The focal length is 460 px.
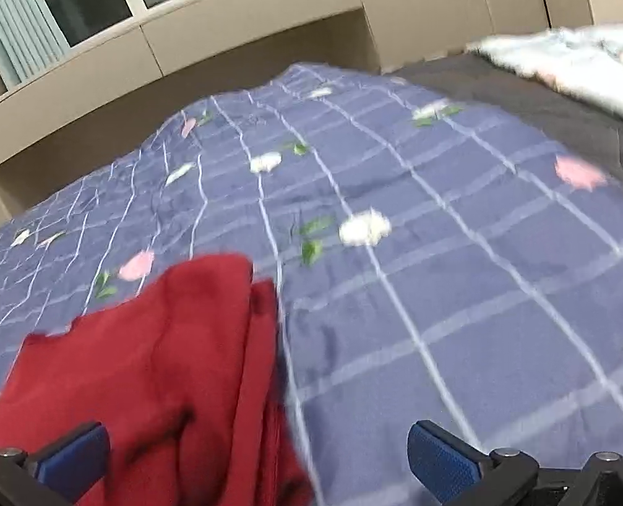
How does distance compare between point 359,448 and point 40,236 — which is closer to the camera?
point 359,448

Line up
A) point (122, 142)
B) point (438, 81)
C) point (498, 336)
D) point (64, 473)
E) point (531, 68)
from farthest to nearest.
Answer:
point (122, 142) → point (438, 81) → point (531, 68) → point (498, 336) → point (64, 473)

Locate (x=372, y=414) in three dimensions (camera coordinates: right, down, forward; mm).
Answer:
(28, 71, 197)

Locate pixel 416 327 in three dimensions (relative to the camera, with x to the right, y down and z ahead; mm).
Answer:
(55, 38, 235)

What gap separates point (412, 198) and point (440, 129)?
0.399ft

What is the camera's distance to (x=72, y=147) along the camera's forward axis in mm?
1619

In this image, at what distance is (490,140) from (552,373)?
254 mm

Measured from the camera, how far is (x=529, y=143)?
13.99 inches

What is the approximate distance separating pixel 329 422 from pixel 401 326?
0.220 ft

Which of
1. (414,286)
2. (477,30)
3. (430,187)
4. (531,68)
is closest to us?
(414,286)

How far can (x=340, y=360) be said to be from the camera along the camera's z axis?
23.2 cm

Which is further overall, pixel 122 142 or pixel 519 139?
pixel 122 142

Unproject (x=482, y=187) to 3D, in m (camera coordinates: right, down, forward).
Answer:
(0.129, -0.051, 0.331)

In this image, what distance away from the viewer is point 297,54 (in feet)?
5.722

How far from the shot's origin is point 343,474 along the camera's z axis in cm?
17.5

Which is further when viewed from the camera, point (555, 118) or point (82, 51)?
point (82, 51)

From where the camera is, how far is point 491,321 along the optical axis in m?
0.220

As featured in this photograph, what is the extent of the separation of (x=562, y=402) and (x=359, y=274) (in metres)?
0.155

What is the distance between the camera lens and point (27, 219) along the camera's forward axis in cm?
83.6

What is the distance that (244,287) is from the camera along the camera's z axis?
246 millimetres

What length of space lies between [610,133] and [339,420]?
475 mm

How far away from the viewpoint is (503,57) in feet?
2.528

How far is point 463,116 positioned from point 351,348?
0.307m
